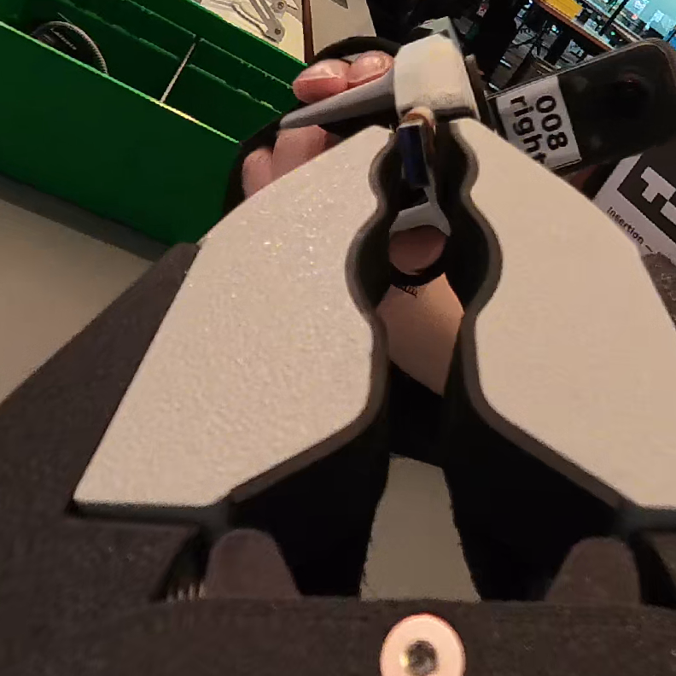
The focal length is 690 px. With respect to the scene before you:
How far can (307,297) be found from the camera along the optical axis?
88 mm

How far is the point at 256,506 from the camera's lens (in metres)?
0.071

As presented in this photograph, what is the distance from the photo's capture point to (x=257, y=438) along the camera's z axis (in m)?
0.075

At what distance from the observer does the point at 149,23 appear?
573 mm

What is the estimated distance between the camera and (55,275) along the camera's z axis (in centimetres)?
43.4
